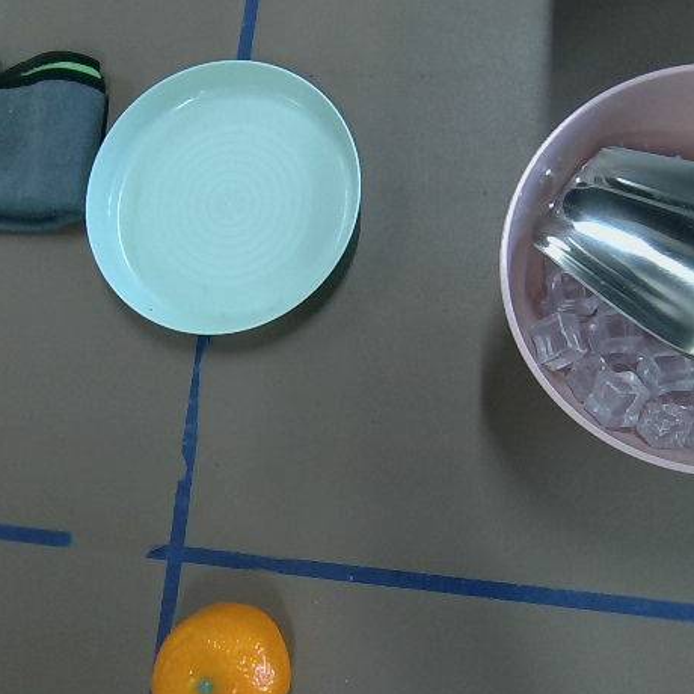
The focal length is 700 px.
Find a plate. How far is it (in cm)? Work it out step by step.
Location: (225, 184)
Endpoints: (122, 298), (323, 97)
Apparent size = sqrt((323 - 122)^2 + (298 - 97)^2) = 284 px
True size: about 18.8 cm
Distance = focal length * true size / apparent size = 700 * 18.8 / 284 = 46.3 cm
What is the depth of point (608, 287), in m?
0.35
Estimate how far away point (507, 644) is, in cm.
40.3
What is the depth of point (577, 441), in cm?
41.6
